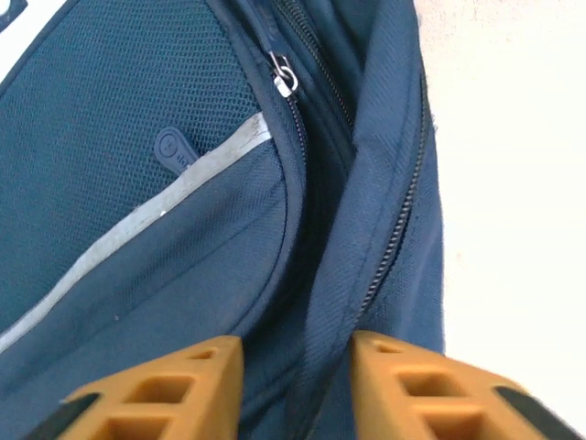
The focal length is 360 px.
**distance from camera to the point at (300, 75)? Report lengths in m.**
0.110 m

**what's the gap in depth from the point at (274, 51) to the point at (538, 86)
Report lengths in m.**
0.053 m

**I'm wondering how far the point at (360, 167) is from the point at (255, 32). Report lengths in m.**
0.060 m

**Which sits closer to the camera, the point at (124, 106) or the point at (360, 167), in this frame?**
the point at (360, 167)

**Distance from camera to the point at (255, 32): does it exceed 0.17 m?**
nope

**does the camera sit more than 0.2 m from the point at (92, 67)**
nope

**The point at (92, 67) is how far from the point at (538, 86)? Report lengths in m.**
0.184 m

